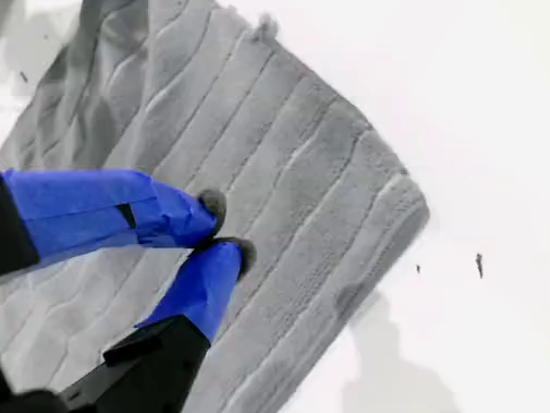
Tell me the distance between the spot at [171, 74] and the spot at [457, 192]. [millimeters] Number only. 154
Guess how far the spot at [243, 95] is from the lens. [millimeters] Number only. 236
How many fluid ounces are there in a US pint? There are 16 US fluid ounces in a US pint.
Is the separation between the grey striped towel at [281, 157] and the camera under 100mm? no
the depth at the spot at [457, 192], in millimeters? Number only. 184
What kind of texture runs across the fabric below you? It has roughly parallel ridged lines running across it.
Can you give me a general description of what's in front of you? A grey piece of fabric lies on a white surface, with its corner pointing to the right. My two gripper fingers, wrapped in blue with dark tips, are over the fabric. There are a couple of small dark marks on the white surface to the right.
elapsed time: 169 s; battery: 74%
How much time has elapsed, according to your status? The elapsed time is 169 seconds.
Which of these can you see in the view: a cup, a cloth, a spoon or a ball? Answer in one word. Cloth
